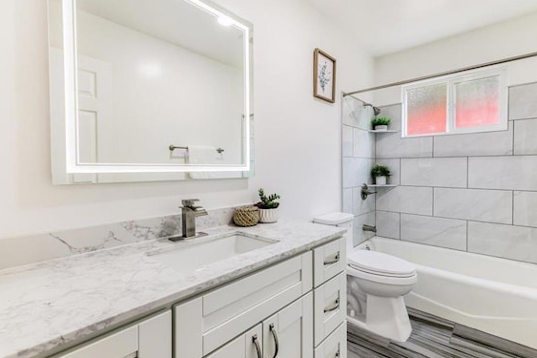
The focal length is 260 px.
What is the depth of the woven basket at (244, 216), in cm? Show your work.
Edge pixels: (231, 217), (259, 217)
Actual size ≈ 15.5 cm
Apparent size = 259 - 231 = 28 px
Depth = focal length × actual size / apparent size = 260 × 15.5 / 28 = 143.9 cm
